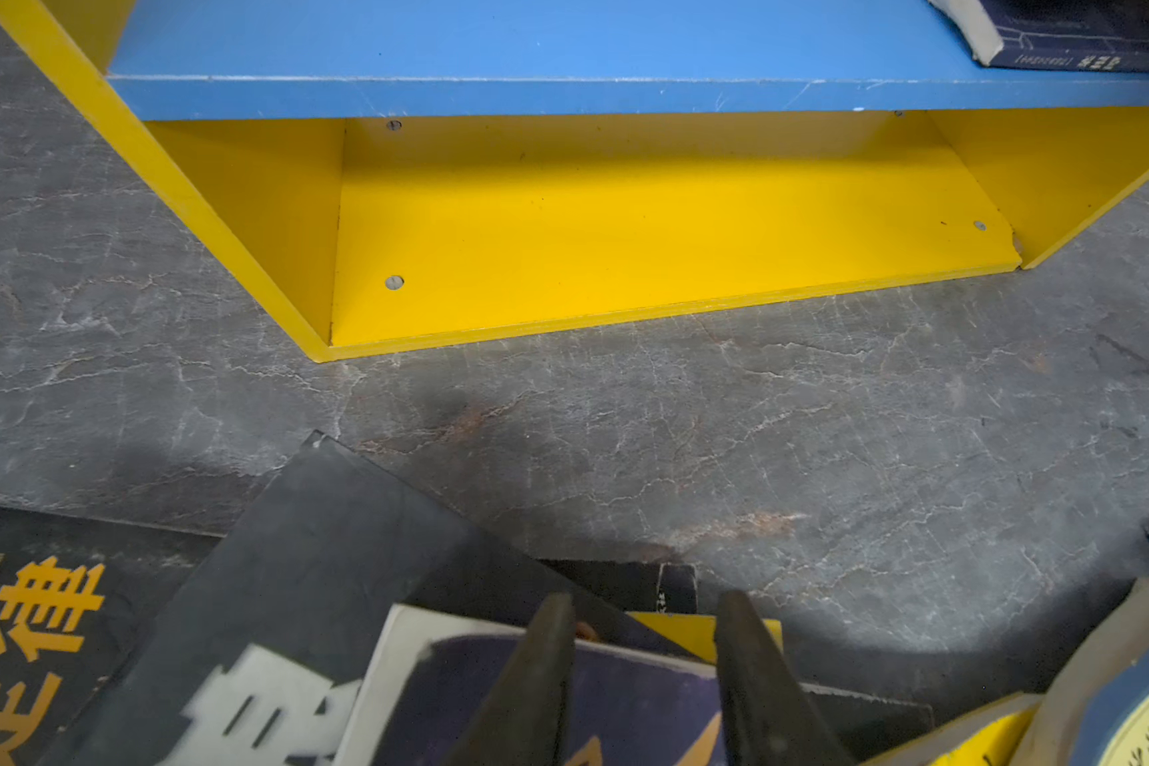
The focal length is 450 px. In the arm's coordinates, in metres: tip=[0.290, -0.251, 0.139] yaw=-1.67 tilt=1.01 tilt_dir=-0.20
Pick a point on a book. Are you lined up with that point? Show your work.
Book: pixel (1120, 22)
Spot straight below the gripper: (599, 634)
Error right in the picture ≈ 0.227 m
Error up in the picture ≈ 0.233 m
Picture right, in the arm's axes = (cos(yaw), sin(yaw)) = (cos(-1.67), sin(-1.67)) = (-0.099, -0.995)
Picture up, in the arm's axes = (-sin(yaw), cos(yaw)) = (0.995, -0.099)
Move = error right · picture right + error up · picture up = 0.227 · (-0.099, -0.995) + 0.233 · (0.995, -0.099) = (0.209, -0.249) m
Target = tip + move = (0.290, -0.251) + (0.209, -0.249) = (0.499, -0.500) m
Length of the move = √(0.209² + (-0.249)²) = 0.325 m
Lined up (within 0.02 m)? 0.325 ≥ 0.02, so no
